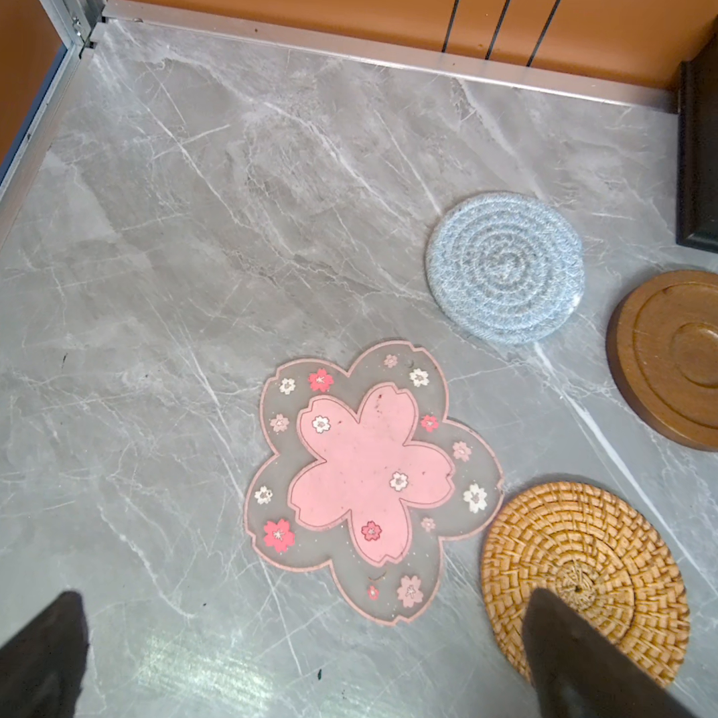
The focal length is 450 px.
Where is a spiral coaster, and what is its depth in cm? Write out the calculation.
Position in the image: (506, 268)
Endpoints: (443, 218), (569, 316)
Span in the image = sqrt((569 - 443)**2 + (316 - 218)**2) = 160 px
Physical span ~ 10.4 cm
Distance from the camera = focal length * physical span / span in the image = 450 * 10.4 / 160 = 29.2 cm
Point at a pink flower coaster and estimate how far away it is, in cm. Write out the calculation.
Position in the image: (382, 480)
Endpoints: (260, 407), (479, 530)
Span in the image = sqrt((479 - 260)**2 + (530 - 407)**2) = 251 px
Physical span ~ 14.7 cm
Distance from the camera = focal length * physical span / span in the image = 450 * 14.7 / 251 = 26.4 cm
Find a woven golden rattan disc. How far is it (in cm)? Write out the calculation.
Position in the image: (569, 542)
Endpoints: (481, 576), (684, 587)
Span in the image = sqrt((684 - 481)**2 + (587 - 576)**2) = 203 px
Physical span ~ 10.7 cm
Distance from the camera = focal length * physical span / span in the image = 450 * 10.7 / 203 = 23.7 cm
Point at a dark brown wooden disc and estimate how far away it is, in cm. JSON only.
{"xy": [703, 352], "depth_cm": 28.5}
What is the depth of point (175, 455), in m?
0.282
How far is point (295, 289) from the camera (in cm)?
31.2
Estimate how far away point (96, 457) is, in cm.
28.4
